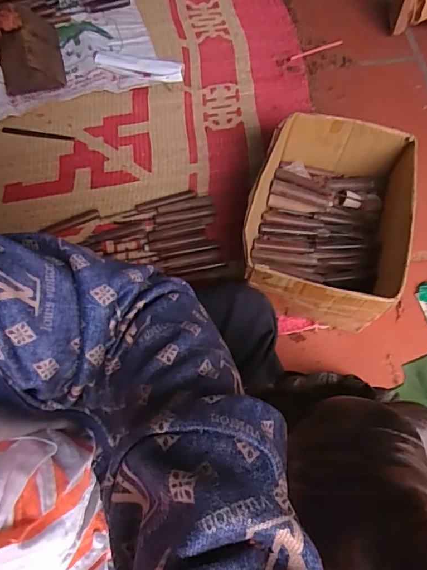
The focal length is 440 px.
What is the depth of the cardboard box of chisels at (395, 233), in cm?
79.0
